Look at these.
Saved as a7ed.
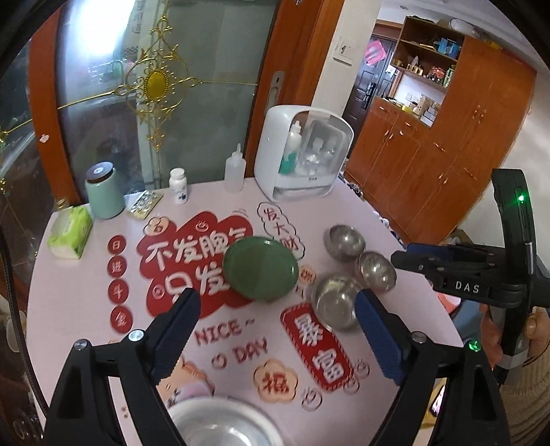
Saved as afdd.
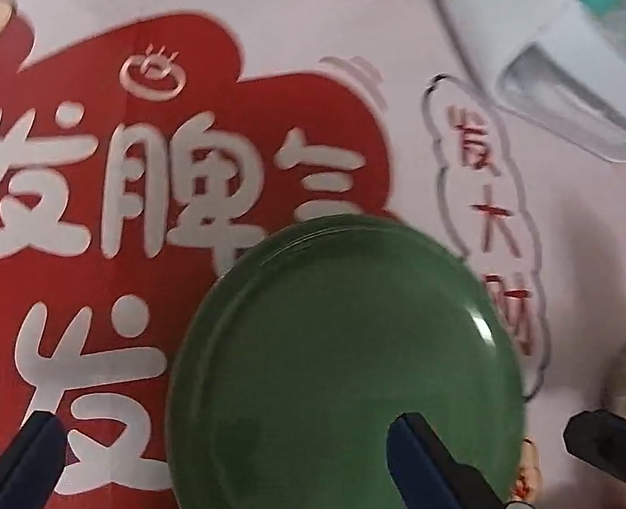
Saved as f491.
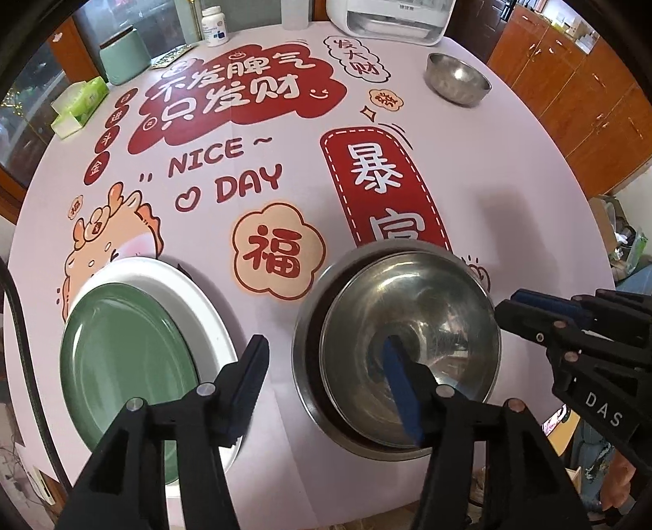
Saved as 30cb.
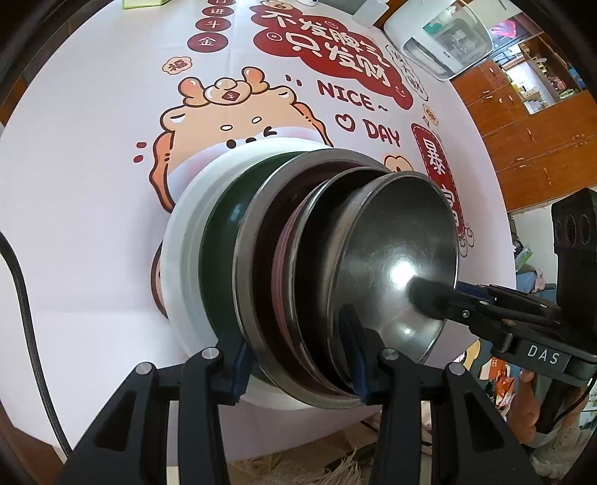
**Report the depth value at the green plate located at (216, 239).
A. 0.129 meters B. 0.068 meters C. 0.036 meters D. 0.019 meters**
A.

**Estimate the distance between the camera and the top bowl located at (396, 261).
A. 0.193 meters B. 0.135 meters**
B.

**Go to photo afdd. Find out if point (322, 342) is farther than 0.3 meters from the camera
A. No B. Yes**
A.

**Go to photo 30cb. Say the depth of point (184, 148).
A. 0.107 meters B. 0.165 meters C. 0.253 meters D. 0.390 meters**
B.

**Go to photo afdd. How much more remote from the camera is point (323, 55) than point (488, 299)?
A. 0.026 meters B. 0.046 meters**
B.

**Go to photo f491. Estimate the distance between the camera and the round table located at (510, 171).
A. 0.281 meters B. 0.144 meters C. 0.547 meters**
A.

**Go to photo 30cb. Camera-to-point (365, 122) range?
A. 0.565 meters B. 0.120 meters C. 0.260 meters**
C.

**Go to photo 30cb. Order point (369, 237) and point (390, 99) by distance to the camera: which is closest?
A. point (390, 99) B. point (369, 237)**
B.

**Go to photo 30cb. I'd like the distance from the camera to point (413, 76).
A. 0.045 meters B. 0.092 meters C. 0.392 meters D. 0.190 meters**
C.

